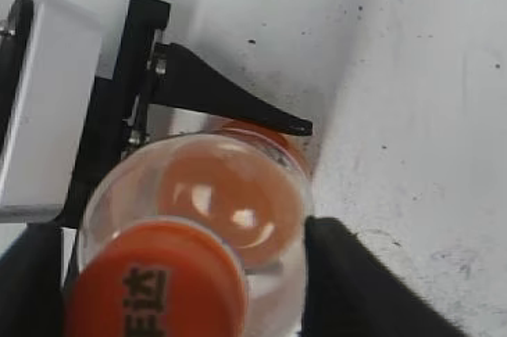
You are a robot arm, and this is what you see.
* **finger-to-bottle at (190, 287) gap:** 0.6 cm
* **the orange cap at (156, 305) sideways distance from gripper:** 0.5 cm left
